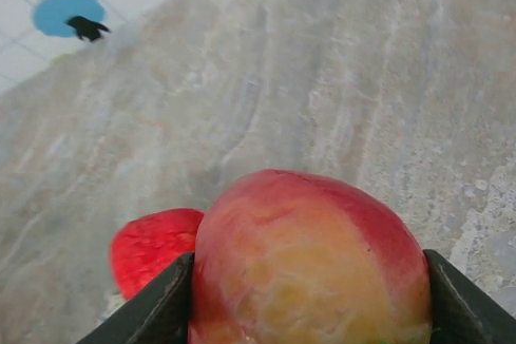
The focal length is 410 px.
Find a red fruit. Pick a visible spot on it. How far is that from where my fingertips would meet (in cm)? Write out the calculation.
Where the fingertips would meet: at (309, 273), depth ≈ 9.5 cm
Red fruit: at (150, 243), depth ≈ 23.1 cm
Forward = object depth - fingertip depth = 23.1 - 9.5 = 13.6 cm
Right of the fingertips ≈ -8.7 cm
Down from the fingertips ≈ 3.3 cm
Distance = √(forward² + right² + down²) = √(13.6² + (-8.7)² + 3.3²) = 16.5 cm
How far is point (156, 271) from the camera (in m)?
0.225
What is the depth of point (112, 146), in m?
0.381
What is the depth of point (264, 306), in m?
0.071
